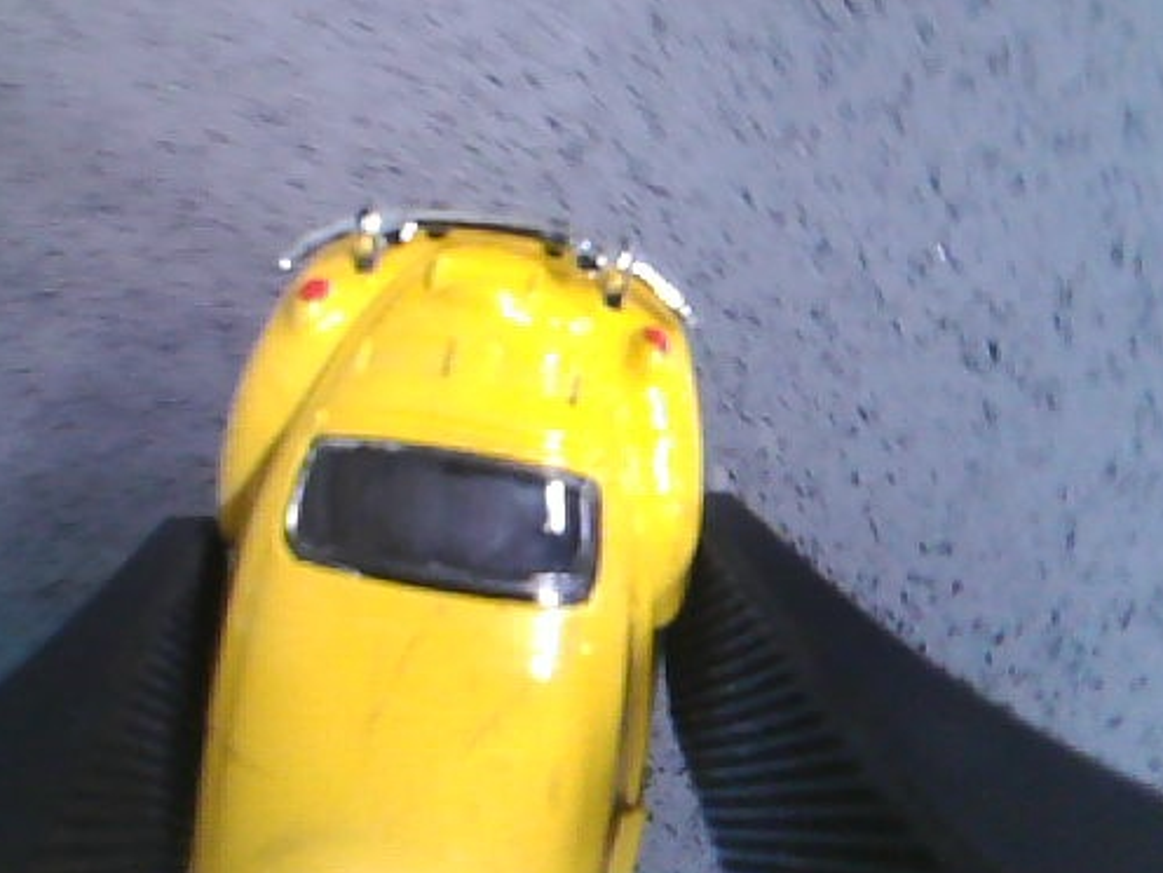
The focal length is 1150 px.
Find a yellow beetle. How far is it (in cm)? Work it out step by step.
Position in the image: (463, 451)
Edges: (236, 548), (685, 581)
Apparent size = √((685 − 236)² + (581 − 548)²) = 450 px
Real size ≈ 4.0 cm
Distance from the camera = focal length × real size / apparent size = 1150 × 4.0 / 450 = 10.2 cm
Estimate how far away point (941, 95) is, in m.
0.24
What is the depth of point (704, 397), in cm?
24.0
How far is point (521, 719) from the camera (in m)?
0.09
